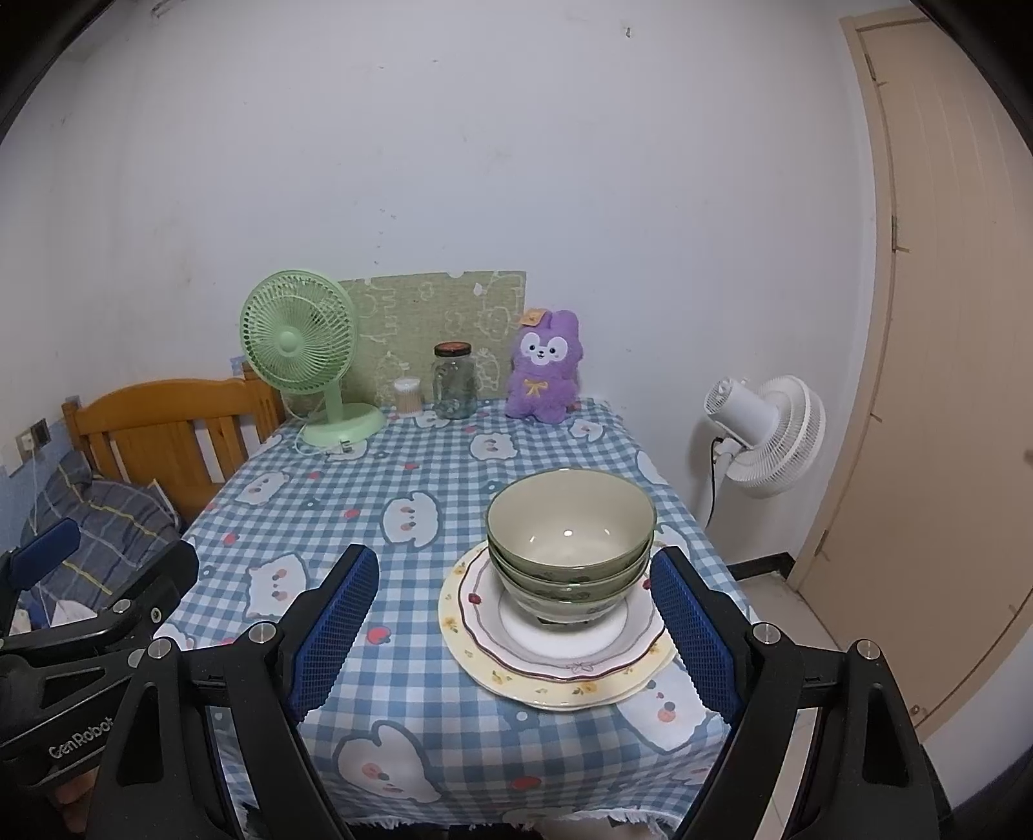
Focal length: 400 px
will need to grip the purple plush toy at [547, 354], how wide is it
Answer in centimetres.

Close to 12.2 centimetres.

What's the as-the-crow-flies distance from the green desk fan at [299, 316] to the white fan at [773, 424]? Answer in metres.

approx 0.909 metres

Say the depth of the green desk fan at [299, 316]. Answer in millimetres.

It's about 524 millimetres away.

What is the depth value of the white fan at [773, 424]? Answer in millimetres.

It's 712 millimetres away.

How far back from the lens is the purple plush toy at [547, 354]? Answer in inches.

That's 28.7 inches.

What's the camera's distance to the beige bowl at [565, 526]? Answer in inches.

About 12.7 inches from the camera.

